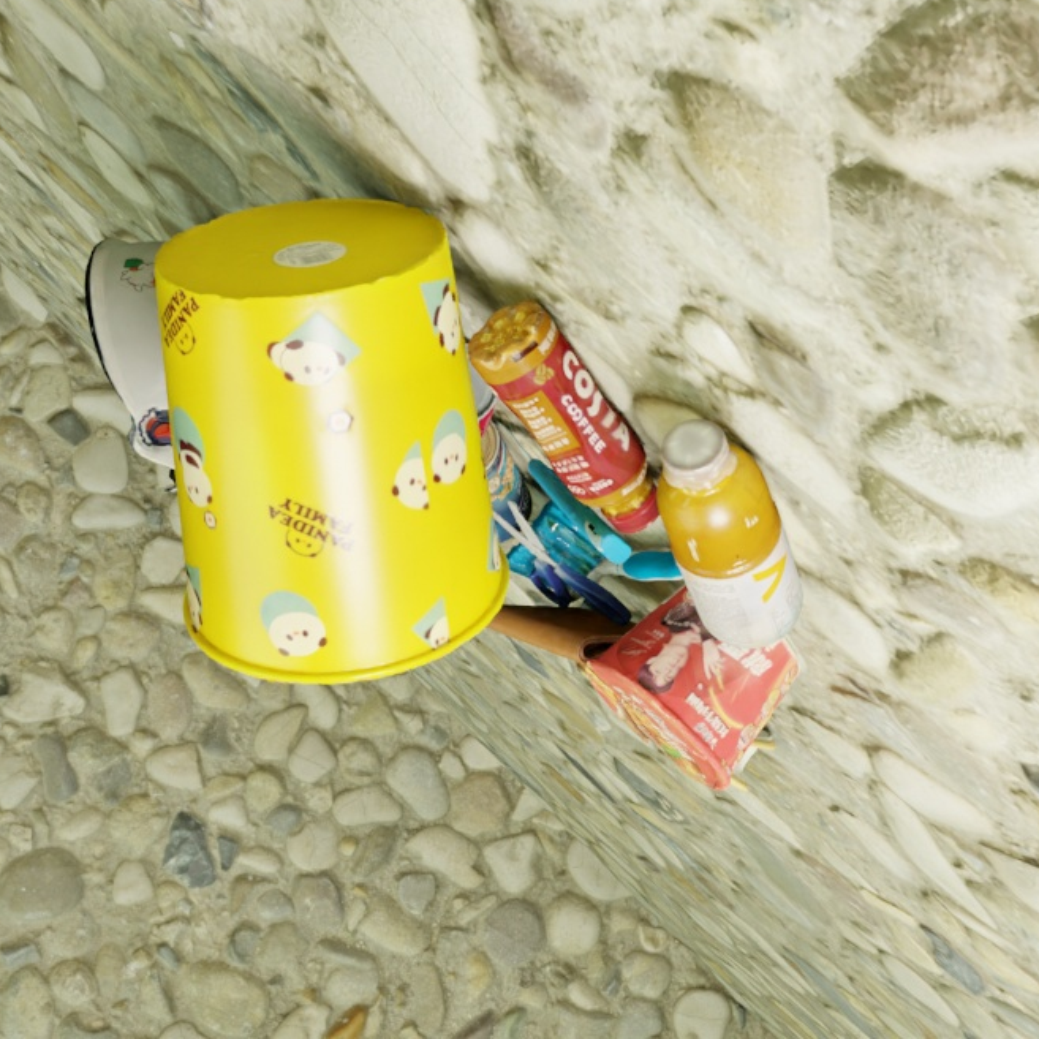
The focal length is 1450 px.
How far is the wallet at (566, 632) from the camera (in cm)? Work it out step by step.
Edges: (501, 607), (612, 644)
Real span across the view ≈ 9.8 cm
Apparent span = sqrt((612 - 501)^2 + (644 - 607)^2) = 117 px
Distance = focal length * real span / apparent span = 1450 * 9.8 / 117 = 121.5 cm
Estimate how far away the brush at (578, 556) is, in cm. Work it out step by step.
Edges: (497, 513), (667, 583)
Real span across the view ≈ 14.8 cm
Apparent span = sqrt((667 - 497)^2 + (583 - 513)^2) = 184 px
Distance = focal length * real span / apparent span = 1450 * 14.8 / 184 = 116.6 cm
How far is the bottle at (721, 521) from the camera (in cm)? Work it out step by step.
Edges: (690, 420), (761, 648)
Real span across the view ≈ 14.3 cm
Apparent span = sqrt((761 - 690)^2 + (648 - 420)^2) = 239 px
Distance = focal length * real span / apparent span = 1450 * 14.3 / 239 = 86.8 cm
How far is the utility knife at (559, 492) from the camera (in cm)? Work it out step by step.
Edges: (499, 426), (628, 558)
Real span across the view ≈ 13.7 cm
Apparent span = sqrt((628 - 499)^2 + (558 - 426)^2) = 185 px
Distance = focal length * real span / apparent span = 1450 * 13.7 / 185 = 107.4 cm
